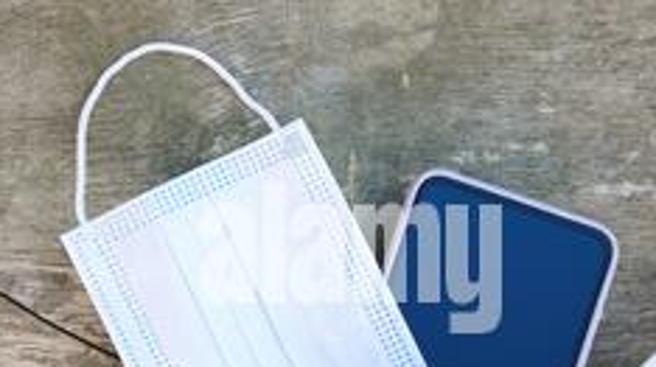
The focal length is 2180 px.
**Question:** Camera distance of the white face mask near (236, 289)? In cm, please. Leave out the unit.
**Answer:** 76.4

**Question:** What's the distance from my viewpoint to the spot at (116, 57)? In cm, please. Leave out the unit.
**Answer:** 77.7

**Question:** What's the camera depth reading for the smartphone? In cm, please. Leave out the unit.
**Answer:** 76.1

**Question:** What depth does the camera see the spot at (46, 219) at? In cm, please. Leave out the unit.
**Answer:** 77.4

